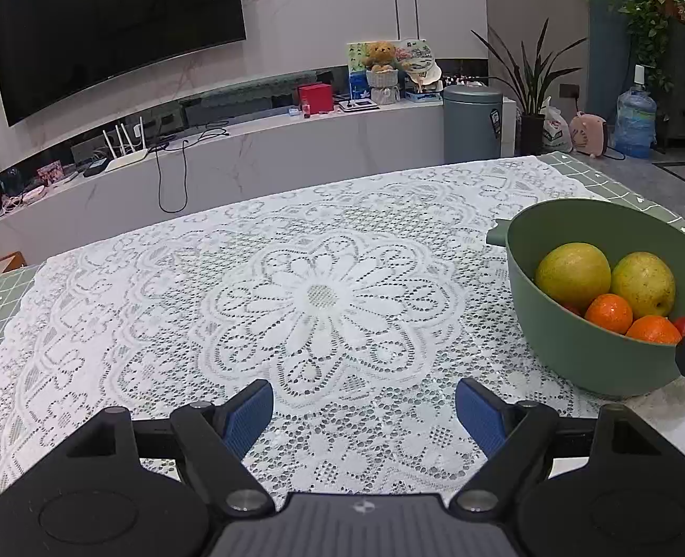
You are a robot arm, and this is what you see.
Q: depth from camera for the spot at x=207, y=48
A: About 54.9 inches.
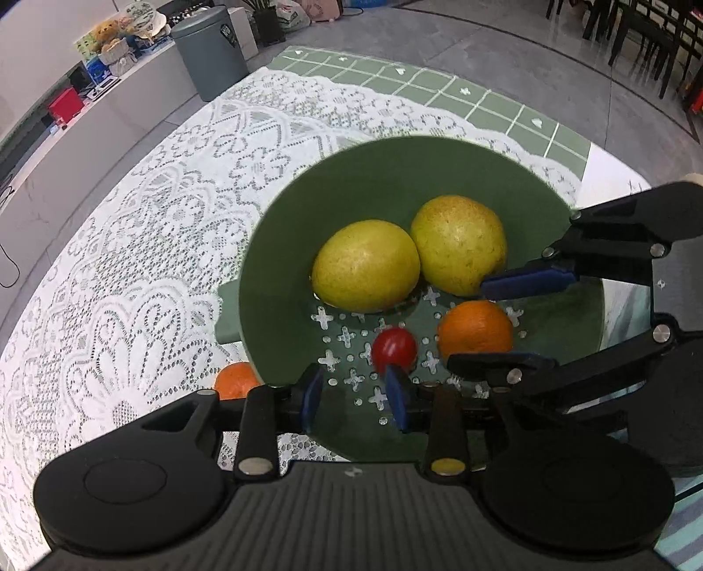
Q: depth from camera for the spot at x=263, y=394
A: About 3.9 inches.
